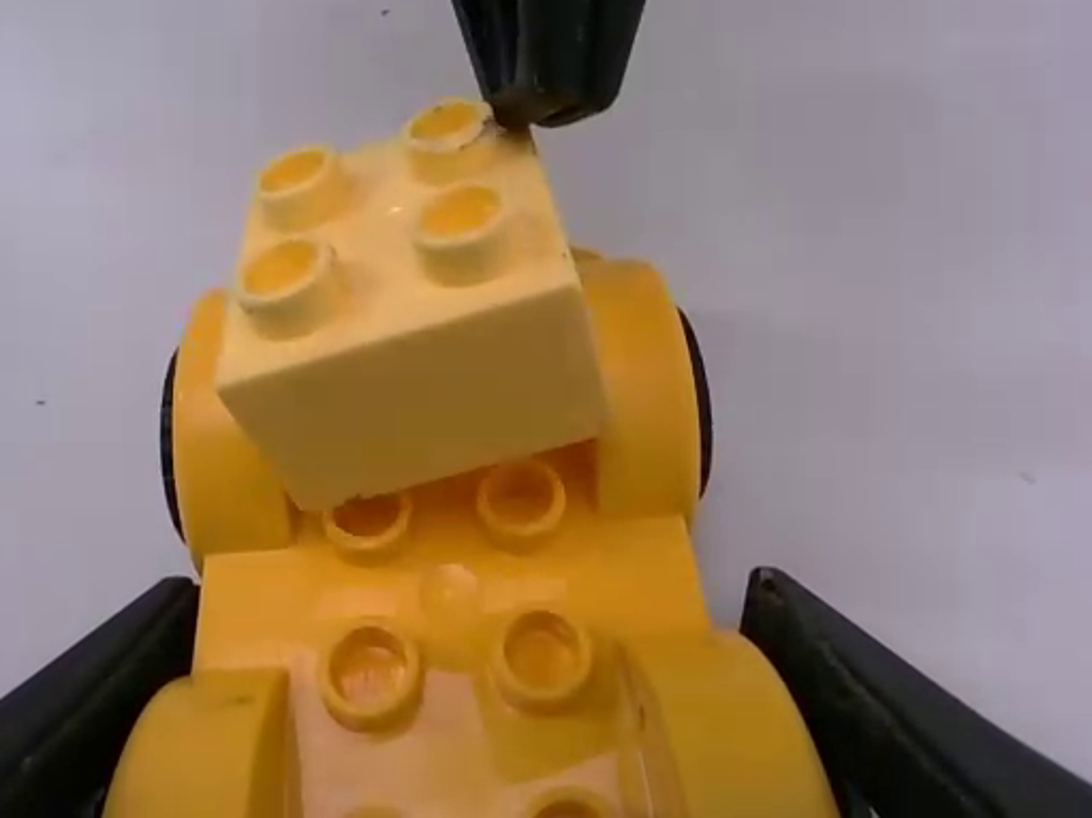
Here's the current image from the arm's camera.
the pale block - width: 0.032 m
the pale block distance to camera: 0.074 m
